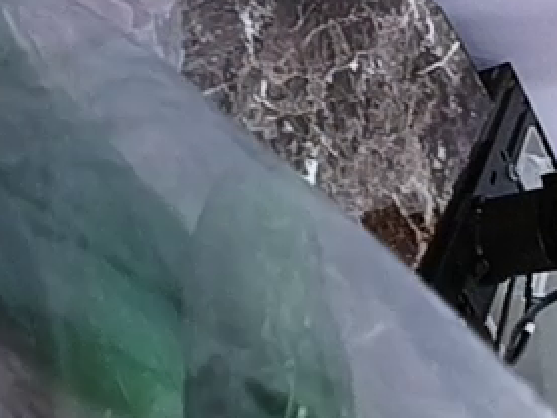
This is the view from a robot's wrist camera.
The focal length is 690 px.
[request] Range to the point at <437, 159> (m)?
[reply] Roughly 0.505 m from the viewpoint.
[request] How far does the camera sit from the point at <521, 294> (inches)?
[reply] Roughly 21.0 in.
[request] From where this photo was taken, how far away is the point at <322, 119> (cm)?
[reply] The point at <322, 119> sits about 41.3 cm away.
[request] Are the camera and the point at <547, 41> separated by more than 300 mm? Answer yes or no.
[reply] yes
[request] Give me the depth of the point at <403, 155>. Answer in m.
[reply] The depth is 0.470 m.
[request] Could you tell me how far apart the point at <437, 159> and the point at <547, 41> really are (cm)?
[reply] They're about 20.0 cm apart.
